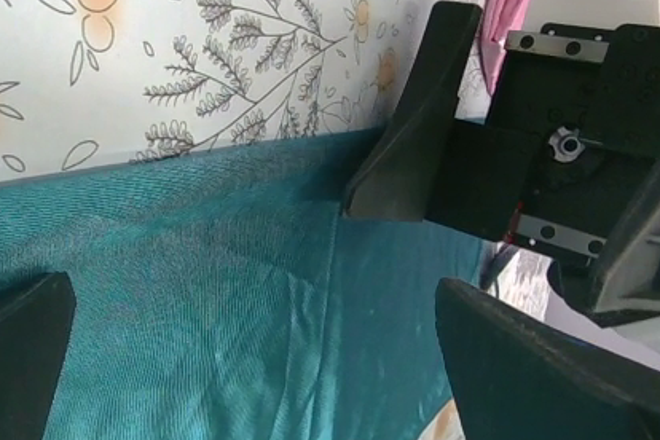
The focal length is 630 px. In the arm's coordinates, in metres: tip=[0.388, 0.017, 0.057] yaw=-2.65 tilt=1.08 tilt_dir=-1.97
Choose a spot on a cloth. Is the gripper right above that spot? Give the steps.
Cloth: pixel (254, 380)
Spot straight below the gripper: (132, 256)
Error right in the picture ≈ 0.061 m
Error up in the picture ≈ -0.069 m
Picture right, in the arm's axes = (cos(yaw), sin(yaw)) = (cos(-2.65), sin(-2.65)) = (-0.882, -0.472)
Picture up, in the arm's axes = (-sin(yaw), cos(yaw)) = (0.472, -0.882)
Move = error right × picture right + error up × picture up = 0.061 × (-0.882, -0.472) + (-0.069) × (0.472, -0.882) = (-0.086, 0.032) m
New position = tip + move = (0.388, 0.017) + (-0.086, 0.032) = (0.302, 0.049) m
Length of the move = √((-0.086)² + 0.032²) = 0.092 m
Lined up (within 0.02 m)? 0.092 ≥ 0.02, so no
